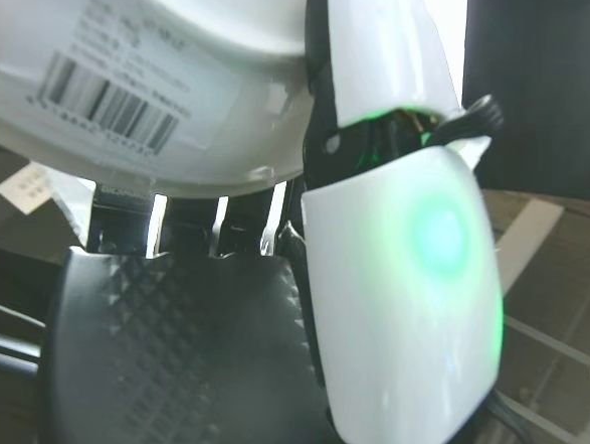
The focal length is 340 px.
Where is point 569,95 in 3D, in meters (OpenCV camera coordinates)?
(0.583, -0.270, 0.692)

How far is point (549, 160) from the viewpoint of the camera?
80.6 cm

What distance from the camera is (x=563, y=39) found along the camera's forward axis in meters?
0.633

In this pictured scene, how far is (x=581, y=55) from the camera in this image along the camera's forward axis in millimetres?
639

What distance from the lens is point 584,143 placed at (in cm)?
74.0

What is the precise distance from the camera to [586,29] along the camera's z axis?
1.997ft

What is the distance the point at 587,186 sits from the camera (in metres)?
0.797

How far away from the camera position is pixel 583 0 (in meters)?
0.582

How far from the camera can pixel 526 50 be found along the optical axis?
0.663 metres

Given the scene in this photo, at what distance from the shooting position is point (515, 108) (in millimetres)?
745
